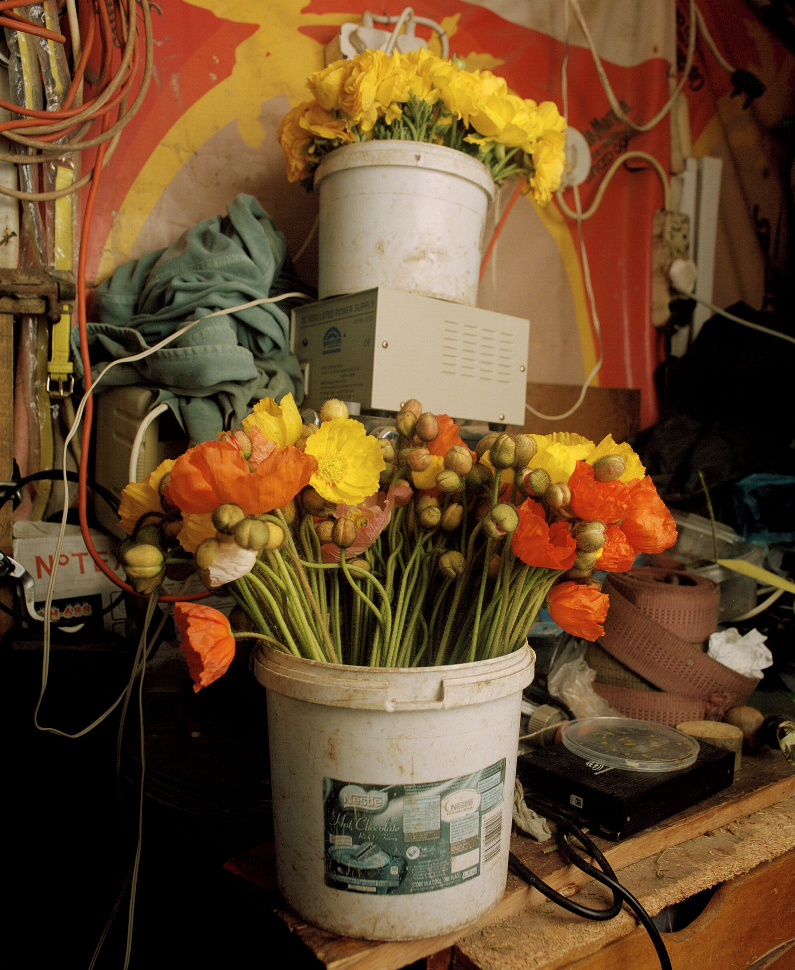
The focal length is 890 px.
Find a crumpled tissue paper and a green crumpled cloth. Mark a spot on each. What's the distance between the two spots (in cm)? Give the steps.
Crumpled tissue paper: pixel (741, 651), depth: about 103.4 cm
Green crumpled cloth: pixel (215, 341), depth: about 99.6 cm
Offset across the image: about 69.6 cm
Depth offset = 103.4 - 99.6 = 3.8 cm
Total distance = sqrt(offset across the image^2 + depth offset^2) = sqrt(69.6^2 + 3.8^2) = 69.7 cm
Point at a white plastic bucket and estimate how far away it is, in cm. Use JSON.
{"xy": [393, 789], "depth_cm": 61.0}
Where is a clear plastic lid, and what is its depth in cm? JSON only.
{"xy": [630, 744], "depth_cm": 81.6}
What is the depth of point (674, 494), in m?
1.376
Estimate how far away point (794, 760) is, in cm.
88.6
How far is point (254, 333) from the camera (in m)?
1.092
